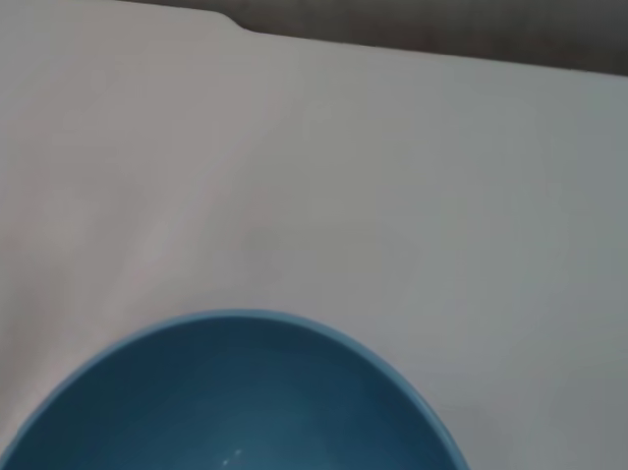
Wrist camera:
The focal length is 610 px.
Query: what depth is the spot at column 438, row 209 at
Result: 37.6 cm.
Query: what depth is the spot at column 50, row 184 at
Result: 43.1 cm.
Query: what depth is the spot at column 609, row 398 at
Result: 29.4 cm.
Query: what depth is the spot at column 261, row 293 at
Result: 35.3 cm.
